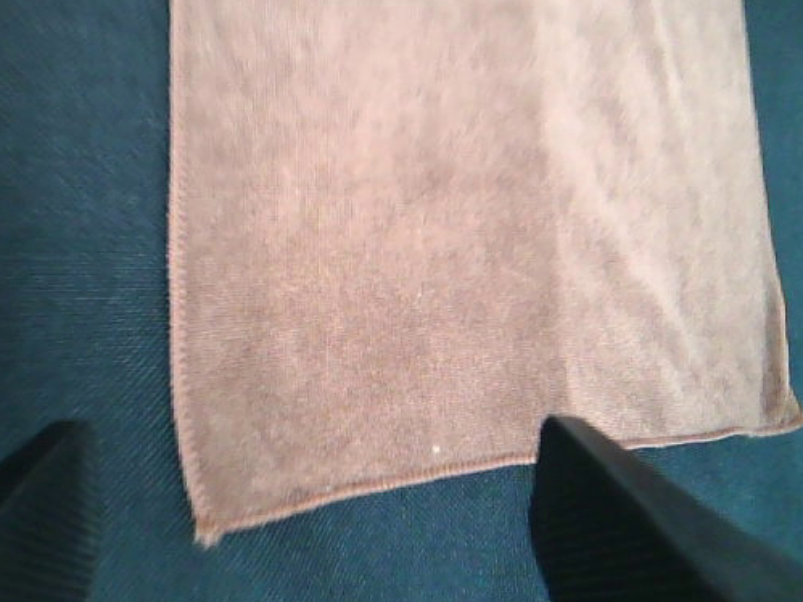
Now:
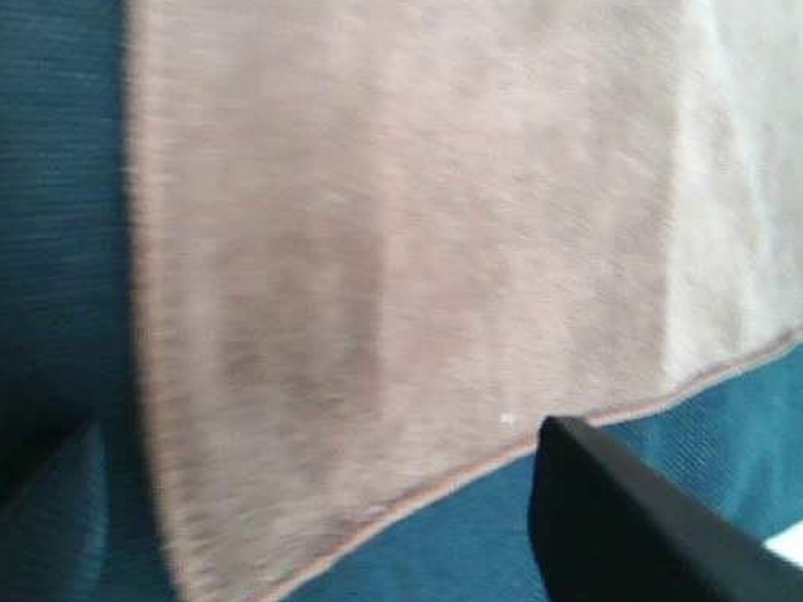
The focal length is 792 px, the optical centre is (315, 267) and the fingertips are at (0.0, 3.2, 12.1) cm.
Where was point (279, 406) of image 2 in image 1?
[257, 410]
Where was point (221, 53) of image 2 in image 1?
[215, 207]
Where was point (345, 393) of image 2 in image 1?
[304, 411]
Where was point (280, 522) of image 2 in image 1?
[257, 479]
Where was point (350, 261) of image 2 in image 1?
[304, 327]
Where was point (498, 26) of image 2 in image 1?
[401, 191]
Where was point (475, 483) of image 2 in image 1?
[410, 492]
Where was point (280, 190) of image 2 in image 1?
[255, 283]
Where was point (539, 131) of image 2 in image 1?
[441, 254]
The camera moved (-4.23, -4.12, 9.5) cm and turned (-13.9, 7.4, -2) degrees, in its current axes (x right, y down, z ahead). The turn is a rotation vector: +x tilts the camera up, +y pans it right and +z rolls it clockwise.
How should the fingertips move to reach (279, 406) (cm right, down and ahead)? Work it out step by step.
Same point in image 1: (257, 410)
Lens distortion: small
Corrected for the turn = (257, 410) rotated by (13.9, -7.4, 2) degrees = (152, 213)
Disparity in y = 213 - 406 = -193 px
Pixels from centre = 213 - 267 = -54 px
Depth = (focal length · move down - pixels from centre · move ahead) / disparity = (792 · (-4.12) - (-54) · 9.5) / (-193) = (-3263.04 - (-513)) / (-193) = -2750.04 / (-193) = 14.2 cm
Right of the camera = (x - centre x) · depth / focal length = (279 - 315) · 14.2 / 792 = -0.6 cm
Down from the camera = (y - centre y) · depth / focal length = (406 - 267) · 14.2 / 792 = 2.5 cm
Offset = (right, down, depth) - fingertips = (-0.6, 2.5, 14.2) - (0.0, 3.2, 12.1) = (-0.6, -0.7, 2.1) cm
Would closing now pinch that exact spot? no
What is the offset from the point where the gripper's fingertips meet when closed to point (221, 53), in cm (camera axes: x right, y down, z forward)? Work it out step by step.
Same point in image 1: (215, 207)
Lens distortion: small
Corrected for the turn = (215, 207) rotated by (13.9, -7.4, 2) degrees = (106, -4)
Disparity in x = 106 - 221 = -115 px
Pixels from centre = 106 - 315 = -209 px
Depth = (focal length · move right - pixels from centre · move ahead) / disparity = (792 · (-4.23) - (-209) · 9.5) / (-115) = (-3350.16 - (-1985.5)) / (-115) = -1364.66 / (-115) = 11.9 cm
Right of the camera = (x - centre x) · depth / focal length = (221 - 315) · 11.9 / 792 = -1.4 cm
Down from the camera = (y - centre y) · depth / focal length = (53 - 267) · 11.9 / 792 = -3.2 cm
Offset = (right, down, depth) - fingertips = (-1.4, -3.2, 11.9) - (0.0, 3.2, 12.1) = (-1.4, -6.4, -0.2) cm
Would closing now pinch that exact spot? no
